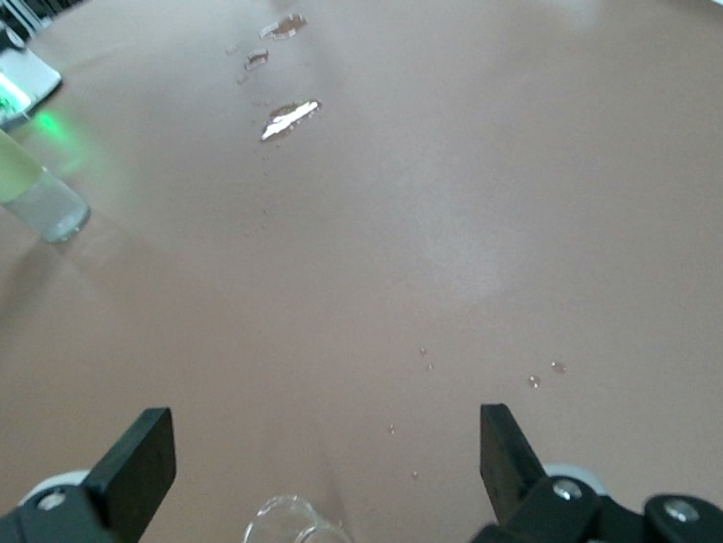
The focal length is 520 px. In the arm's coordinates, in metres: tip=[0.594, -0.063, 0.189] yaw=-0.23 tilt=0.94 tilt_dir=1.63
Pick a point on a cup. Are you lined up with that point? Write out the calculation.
Cup: at (292, 523)
Where the gripper would land if it went straight down: below the image
Offset right in the image ≈ -0.116 m
Offset up in the image ≈ 0.024 m
Image right, in the arm's axes = (cos(yaw), sin(yaw)) = (cos(-0.23), sin(-0.23)) = (0.974, -0.228)
Image up, in the arm's axes = (-sin(yaw), cos(yaw)) = (0.228, 0.974)
Move = offset right × image right + offset up × image up = -0.116 × (0.974, -0.228) + 0.024 × (0.228, 0.974) = (-0.108, 0.050) m
Goal = tip + move = (0.594, -0.063) + (-0.108, 0.050) = (0.486, -0.013) m
Distance to move = √((-0.108)² + 0.050²) = 0.119 m
Lined up (within 0.02 m)? 0.119 ≥ 0.02, so no
